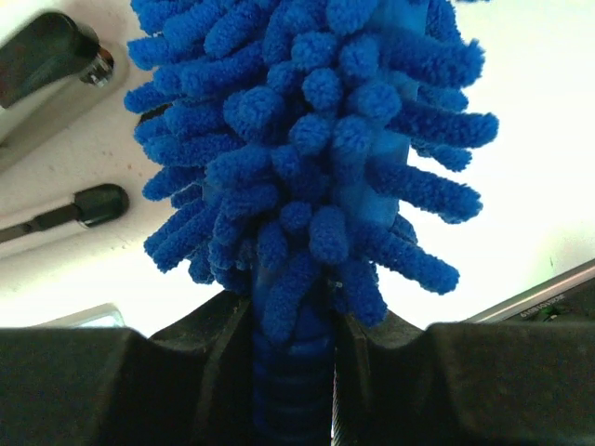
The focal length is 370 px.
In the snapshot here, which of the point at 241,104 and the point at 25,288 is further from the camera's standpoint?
the point at 25,288

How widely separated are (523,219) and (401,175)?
0.287 meters

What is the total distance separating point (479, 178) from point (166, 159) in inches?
10.98

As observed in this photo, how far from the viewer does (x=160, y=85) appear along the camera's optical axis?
0.312ft

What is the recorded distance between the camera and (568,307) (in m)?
0.312

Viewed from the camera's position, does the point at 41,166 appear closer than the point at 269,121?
No

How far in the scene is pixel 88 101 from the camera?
0.837 feet

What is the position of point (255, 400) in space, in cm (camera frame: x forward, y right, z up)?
(9.9, -1.2, -4.9)

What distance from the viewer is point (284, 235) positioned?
88 millimetres

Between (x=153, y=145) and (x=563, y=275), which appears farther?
(x=563, y=275)

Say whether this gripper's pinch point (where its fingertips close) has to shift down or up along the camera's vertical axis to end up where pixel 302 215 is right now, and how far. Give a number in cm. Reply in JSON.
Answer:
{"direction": "up", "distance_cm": 2.0}

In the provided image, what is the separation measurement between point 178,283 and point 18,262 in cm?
11.5

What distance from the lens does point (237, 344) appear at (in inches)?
3.00

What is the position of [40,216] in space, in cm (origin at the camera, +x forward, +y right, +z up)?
(24.8, -17.7, 0.5)

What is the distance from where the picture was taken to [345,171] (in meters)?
0.082

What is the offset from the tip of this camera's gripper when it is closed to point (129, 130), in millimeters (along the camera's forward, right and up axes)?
(115, -121, 85)

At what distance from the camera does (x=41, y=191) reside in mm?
261

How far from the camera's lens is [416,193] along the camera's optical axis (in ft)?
0.262

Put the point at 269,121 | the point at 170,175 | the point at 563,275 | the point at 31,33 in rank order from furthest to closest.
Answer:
the point at 563,275
the point at 31,33
the point at 170,175
the point at 269,121

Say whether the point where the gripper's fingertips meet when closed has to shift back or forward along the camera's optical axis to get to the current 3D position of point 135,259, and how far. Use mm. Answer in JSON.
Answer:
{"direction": "forward", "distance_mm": 124}

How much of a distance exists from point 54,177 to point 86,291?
0.086 metres

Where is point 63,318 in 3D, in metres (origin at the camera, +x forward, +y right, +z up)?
(0.269, -0.174, -0.071)

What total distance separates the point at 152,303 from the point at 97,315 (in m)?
0.040

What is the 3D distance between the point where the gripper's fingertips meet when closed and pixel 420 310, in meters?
0.197

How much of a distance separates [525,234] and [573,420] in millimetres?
333

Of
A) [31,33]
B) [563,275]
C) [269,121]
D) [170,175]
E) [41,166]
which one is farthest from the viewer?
[563,275]

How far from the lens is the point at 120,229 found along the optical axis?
0.270 metres
